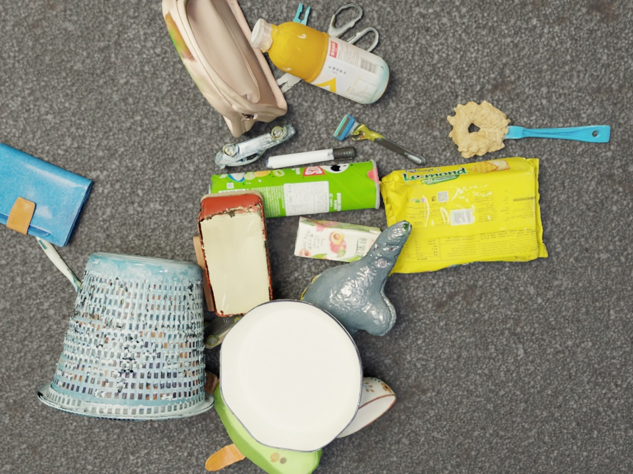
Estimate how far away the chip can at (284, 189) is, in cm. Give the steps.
Edges: (210, 192), (379, 178)
True size across the view ≈ 24.1 cm
Size in pixels = √((379 - 210)² + (192 - 178)²) = 170 px
Focal length ≈ 610 px
Depth = focal length · true size / size in pixels = 610 · 24.1 / 170 = 86.5 cm
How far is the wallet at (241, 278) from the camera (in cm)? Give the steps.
Edges: (193, 237), (271, 299)
True size across the view ≈ 14.7 cm
Size in pixels = √((271 - 193)² + (299 - 237)²) = 100 px
Depth = focal length · true size / size in pixels = 610 · 14.7 / 100 = 89.7 cm
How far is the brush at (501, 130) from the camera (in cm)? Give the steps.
Edges: (453, 143), (607, 125)
True size across the view ≈ 22.8 cm
Size in pixels = √((607 - 453)² + (143 - 125)²) = 155 px
Depth = focal length · true size / size in pixels = 610 · 22.8 / 155 = 89.7 cm
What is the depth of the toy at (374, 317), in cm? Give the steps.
Edges: (377, 236), (359, 430)
True size across the view ≈ 27.9 cm
Size in pixels = √((377 - 359)² + (430 - 236)²) = 195 px
Depth = focal length · true size / size in pixels = 610 · 27.9 / 195 = 87.3 cm
